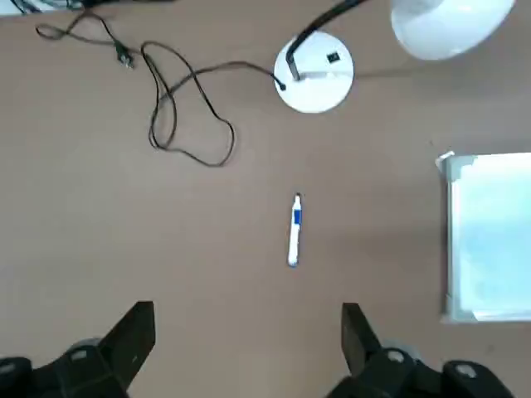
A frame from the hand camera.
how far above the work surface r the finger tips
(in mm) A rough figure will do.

448 millimetres

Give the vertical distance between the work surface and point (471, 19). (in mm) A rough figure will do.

280 millimetres

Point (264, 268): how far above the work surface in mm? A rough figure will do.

0 millimetres

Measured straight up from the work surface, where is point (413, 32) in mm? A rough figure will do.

255 millimetres

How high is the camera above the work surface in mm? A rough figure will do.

599 millimetres

